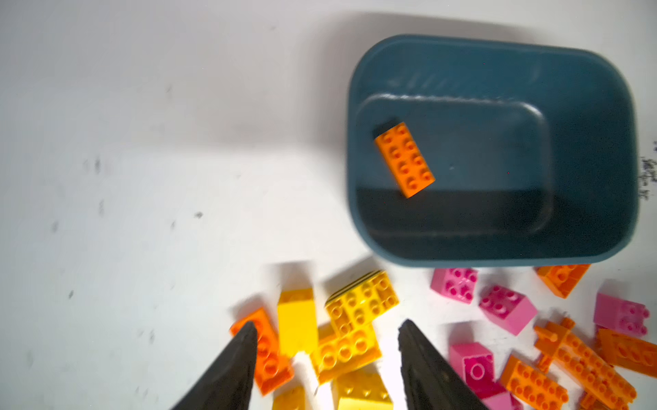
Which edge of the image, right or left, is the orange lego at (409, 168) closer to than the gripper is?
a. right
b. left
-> a
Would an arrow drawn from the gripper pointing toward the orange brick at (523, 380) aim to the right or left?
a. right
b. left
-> a
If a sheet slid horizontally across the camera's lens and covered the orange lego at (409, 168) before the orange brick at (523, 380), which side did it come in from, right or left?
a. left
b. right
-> a
